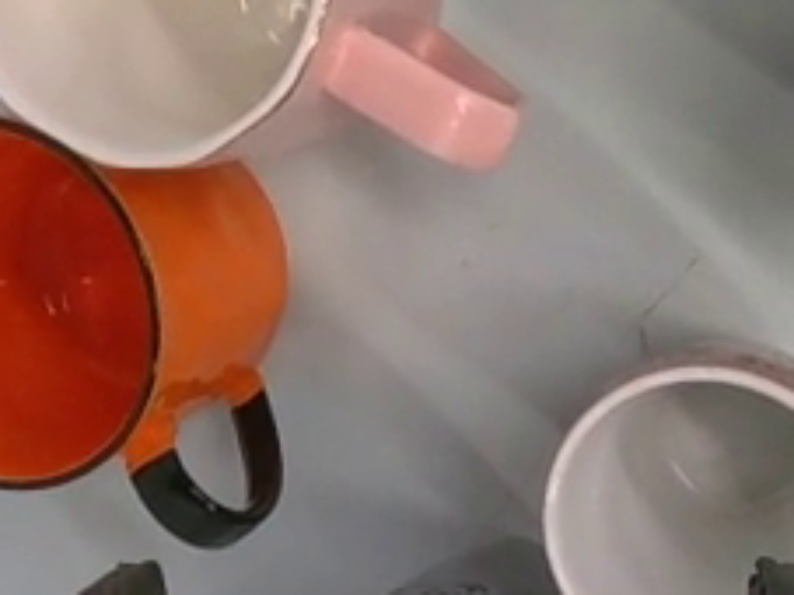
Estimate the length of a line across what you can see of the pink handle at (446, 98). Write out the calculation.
True span ≈ 3.9 cm
Edges: (340, 36), (513, 137)
Apparent span = √((513 - 340)² + (137 - 36)²) = 200 px
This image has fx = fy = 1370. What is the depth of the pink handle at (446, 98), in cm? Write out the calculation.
Distance = focal length × true span / apparent span = 1370 × 3.9 / 200 = 26.7 cm
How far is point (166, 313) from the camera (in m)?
0.308
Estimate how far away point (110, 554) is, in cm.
42.4
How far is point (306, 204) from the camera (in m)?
0.381
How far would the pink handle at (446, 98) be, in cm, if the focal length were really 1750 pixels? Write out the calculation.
Distance = focal length × true span / apparent span = 1750 × 3.9 / 200 = 34.1 cm
